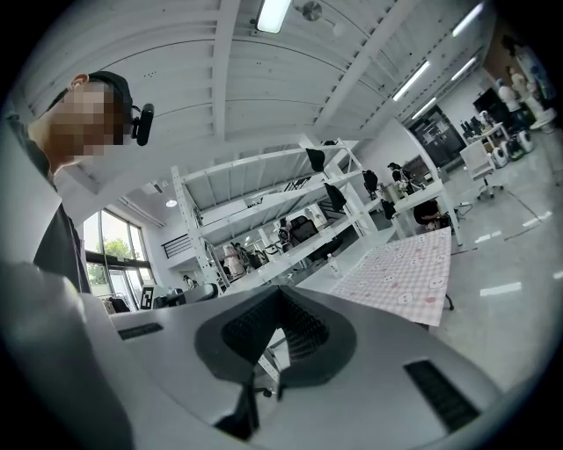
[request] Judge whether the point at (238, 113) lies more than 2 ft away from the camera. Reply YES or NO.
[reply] YES
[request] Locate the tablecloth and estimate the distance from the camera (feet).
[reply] (400, 276), 1.8 ft
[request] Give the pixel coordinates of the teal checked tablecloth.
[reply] I can't tell, because I don't see any teal checked tablecloth.
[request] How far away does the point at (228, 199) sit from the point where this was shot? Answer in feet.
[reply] The camera is 4.7 ft from the point at (228, 199).
